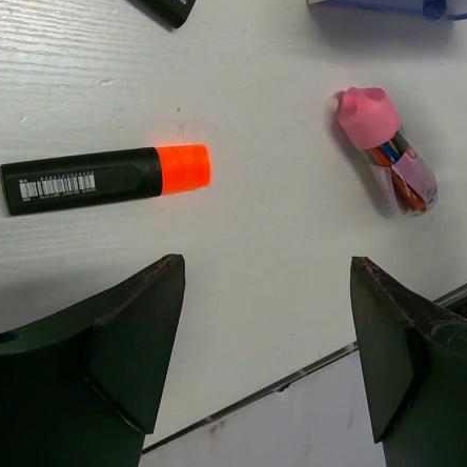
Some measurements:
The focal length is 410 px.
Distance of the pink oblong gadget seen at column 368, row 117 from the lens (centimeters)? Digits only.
31.2
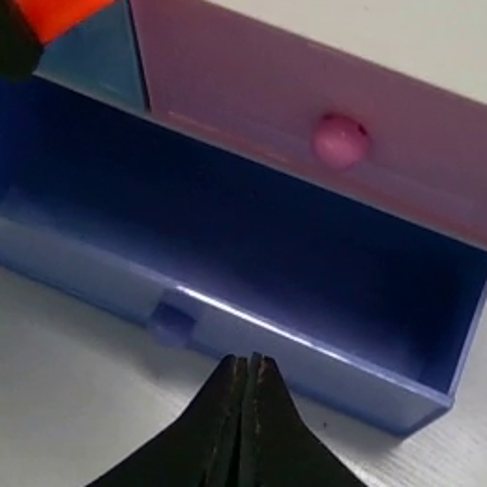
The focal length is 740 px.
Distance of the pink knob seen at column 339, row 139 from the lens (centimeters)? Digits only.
24.1
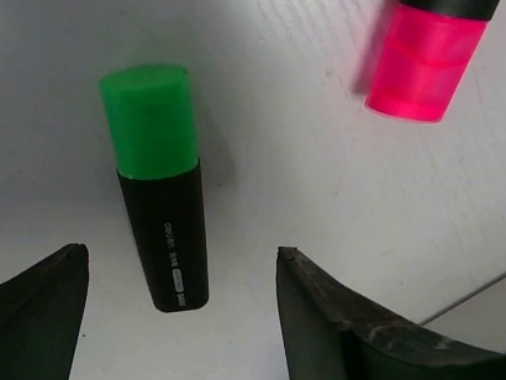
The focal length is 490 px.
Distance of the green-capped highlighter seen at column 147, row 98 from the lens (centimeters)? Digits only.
14.2
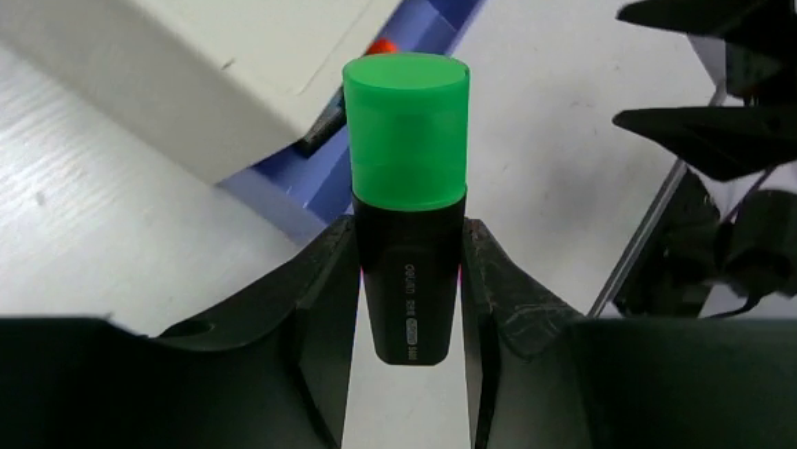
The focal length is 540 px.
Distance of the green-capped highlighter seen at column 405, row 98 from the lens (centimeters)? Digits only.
10.9
